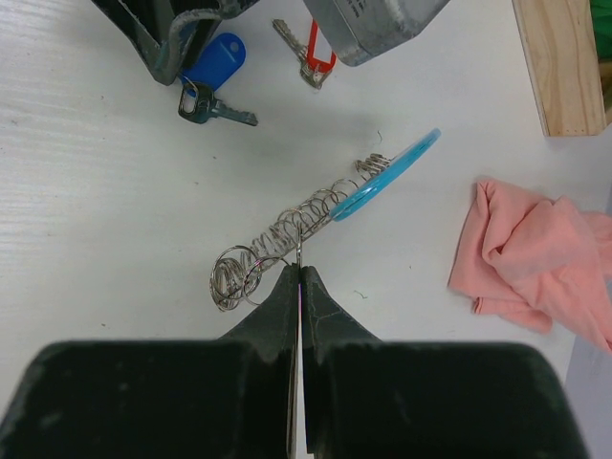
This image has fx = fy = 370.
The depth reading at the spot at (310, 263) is 29.6 cm.
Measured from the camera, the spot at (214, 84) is 23.4 cm away.
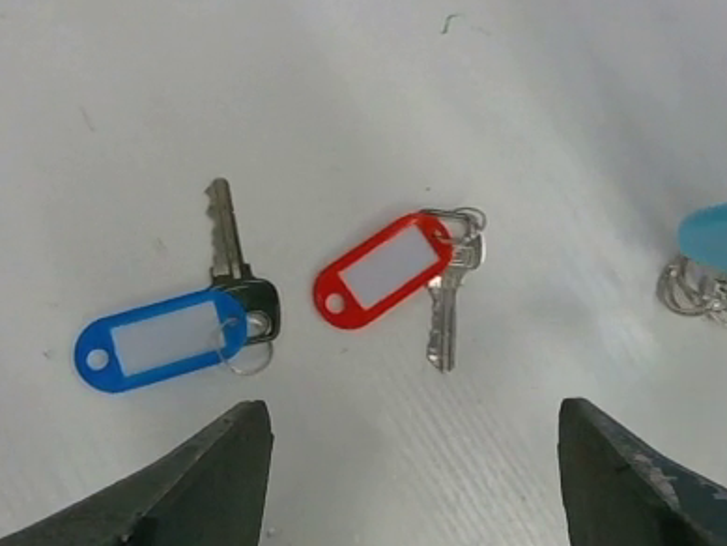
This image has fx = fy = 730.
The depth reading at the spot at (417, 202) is 24.0 cm.
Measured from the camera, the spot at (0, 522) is 19.9 cm away.
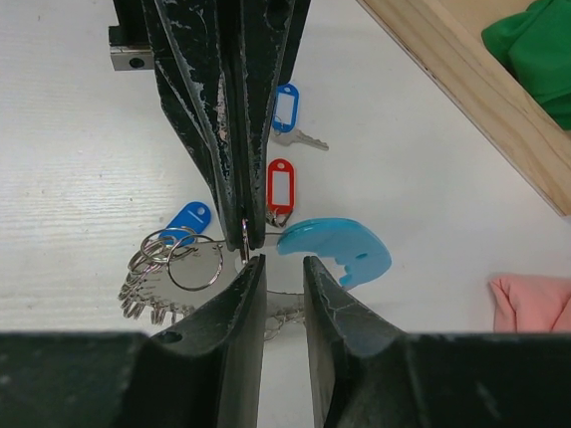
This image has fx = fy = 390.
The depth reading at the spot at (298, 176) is 32.7 cm.
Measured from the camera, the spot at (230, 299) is 9.9 cm away.
